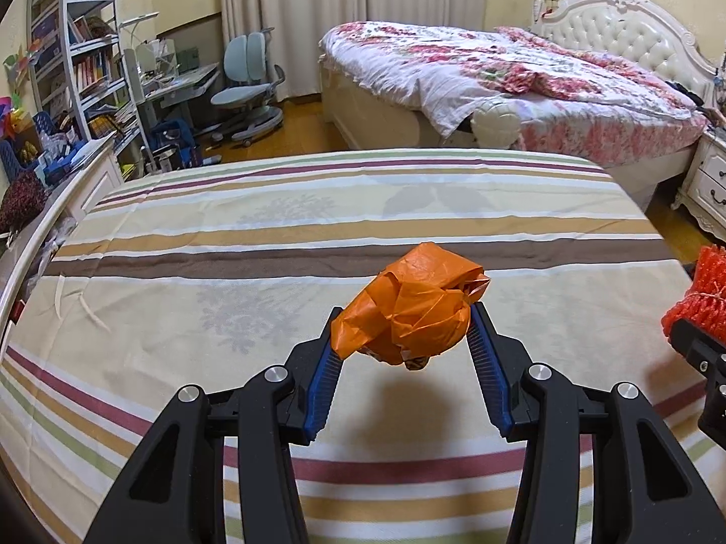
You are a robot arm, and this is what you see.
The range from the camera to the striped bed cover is 22 cm.
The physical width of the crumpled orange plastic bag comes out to 3 cm.
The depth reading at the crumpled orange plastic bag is 9 cm.
